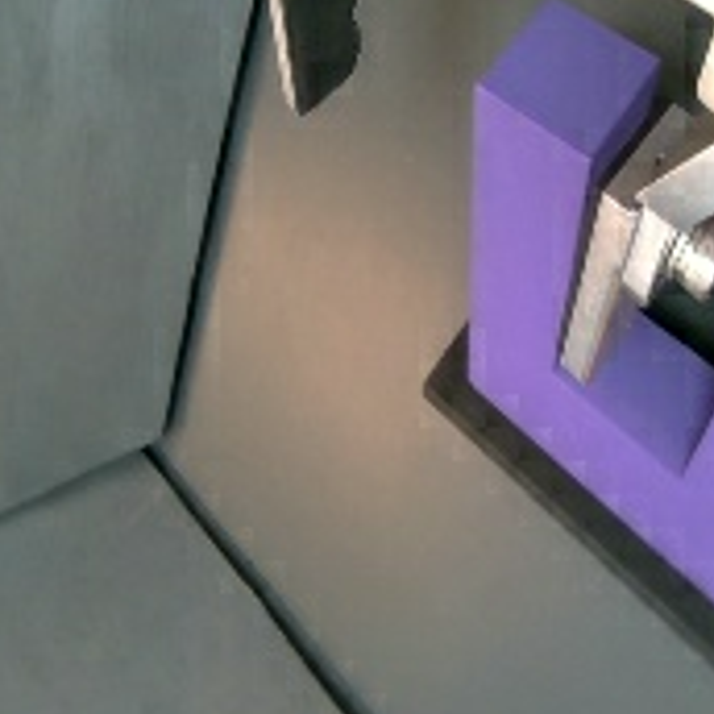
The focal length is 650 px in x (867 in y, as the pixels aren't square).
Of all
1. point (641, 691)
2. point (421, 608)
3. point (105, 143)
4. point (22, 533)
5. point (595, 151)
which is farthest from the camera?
point (22, 533)

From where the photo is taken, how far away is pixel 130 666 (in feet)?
1.135

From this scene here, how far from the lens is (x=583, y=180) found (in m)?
0.133

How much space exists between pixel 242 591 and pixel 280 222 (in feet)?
0.485

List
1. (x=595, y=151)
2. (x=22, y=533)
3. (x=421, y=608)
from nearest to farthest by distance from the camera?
(x=595, y=151)
(x=421, y=608)
(x=22, y=533)

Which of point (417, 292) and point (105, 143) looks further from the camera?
point (105, 143)

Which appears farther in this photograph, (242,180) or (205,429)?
(205,429)

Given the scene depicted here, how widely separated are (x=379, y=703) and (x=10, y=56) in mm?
279

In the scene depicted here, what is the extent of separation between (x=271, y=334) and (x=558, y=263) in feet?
0.629

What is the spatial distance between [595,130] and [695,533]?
9.4cm

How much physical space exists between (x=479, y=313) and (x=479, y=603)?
0.386 ft

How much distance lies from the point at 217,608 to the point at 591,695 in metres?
0.192

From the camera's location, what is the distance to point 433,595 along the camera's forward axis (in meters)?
0.285

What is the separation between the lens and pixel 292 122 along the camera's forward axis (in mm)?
297

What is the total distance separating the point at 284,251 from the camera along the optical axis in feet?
1.020

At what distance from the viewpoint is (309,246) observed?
0.989ft

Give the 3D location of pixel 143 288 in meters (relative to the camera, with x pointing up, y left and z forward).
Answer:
(0.027, 0.109, 0.339)

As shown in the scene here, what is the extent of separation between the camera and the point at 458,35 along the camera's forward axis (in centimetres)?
24.2

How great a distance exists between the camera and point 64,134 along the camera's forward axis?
30.9 cm

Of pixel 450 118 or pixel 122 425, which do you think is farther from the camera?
pixel 122 425

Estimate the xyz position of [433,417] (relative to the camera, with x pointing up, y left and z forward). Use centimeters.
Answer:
(-1.9, -3.3, 27.3)

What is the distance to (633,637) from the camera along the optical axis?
9.17 inches

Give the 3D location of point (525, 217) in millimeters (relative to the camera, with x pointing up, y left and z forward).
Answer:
(25, -41, 154)
